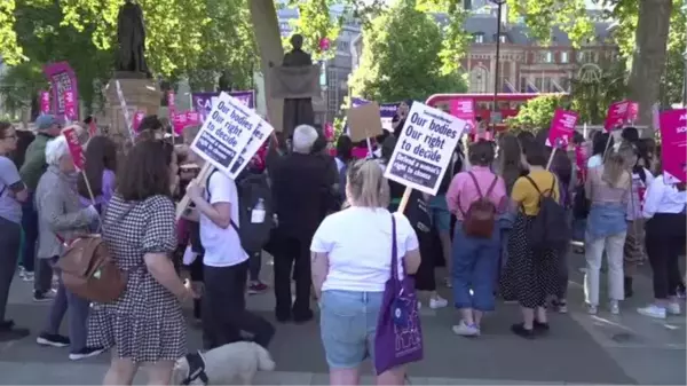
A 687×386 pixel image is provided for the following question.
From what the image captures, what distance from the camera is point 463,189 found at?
281 inches

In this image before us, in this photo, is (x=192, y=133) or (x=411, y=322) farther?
(x=192, y=133)

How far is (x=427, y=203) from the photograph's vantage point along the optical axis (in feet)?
27.5

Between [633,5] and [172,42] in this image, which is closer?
[633,5]

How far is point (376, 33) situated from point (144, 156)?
5505 centimetres

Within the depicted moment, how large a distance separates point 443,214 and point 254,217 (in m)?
3.24

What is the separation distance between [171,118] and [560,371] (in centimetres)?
996

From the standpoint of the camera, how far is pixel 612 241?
8141 mm

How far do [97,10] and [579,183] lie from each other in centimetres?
1948

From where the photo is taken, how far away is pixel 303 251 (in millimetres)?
7695

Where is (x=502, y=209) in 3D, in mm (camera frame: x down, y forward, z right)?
(132, 7129, 1302)

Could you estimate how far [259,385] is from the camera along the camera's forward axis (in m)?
5.94

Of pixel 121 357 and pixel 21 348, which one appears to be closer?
pixel 121 357

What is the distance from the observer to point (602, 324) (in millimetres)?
7965

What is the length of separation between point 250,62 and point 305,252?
3685 centimetres

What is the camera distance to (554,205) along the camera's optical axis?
7188 millimetres

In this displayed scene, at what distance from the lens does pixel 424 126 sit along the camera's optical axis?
5438 mm

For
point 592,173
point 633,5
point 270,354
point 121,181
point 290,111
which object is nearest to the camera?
point 121,181

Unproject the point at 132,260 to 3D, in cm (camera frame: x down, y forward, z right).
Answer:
(33, 423, -103)

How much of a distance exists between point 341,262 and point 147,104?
42.1 feet

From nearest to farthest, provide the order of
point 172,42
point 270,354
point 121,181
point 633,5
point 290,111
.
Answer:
point 121,181
point 270,354
point 290,111
point 633,5
point 172,42

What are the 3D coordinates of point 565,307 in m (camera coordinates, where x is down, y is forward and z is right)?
(1.11, 8.44, 2.15)

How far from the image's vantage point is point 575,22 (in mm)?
23141
